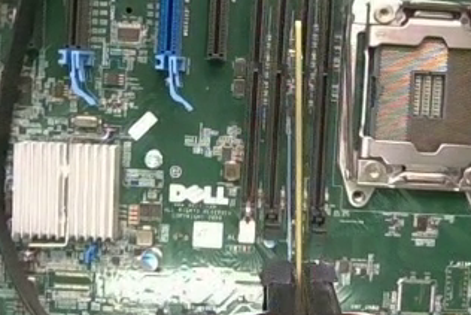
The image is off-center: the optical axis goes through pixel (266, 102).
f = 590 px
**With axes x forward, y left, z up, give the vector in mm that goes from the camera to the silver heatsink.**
(255, 88, -34)

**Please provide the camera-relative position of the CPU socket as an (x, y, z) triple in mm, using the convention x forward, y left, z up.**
(262, -72, 17)

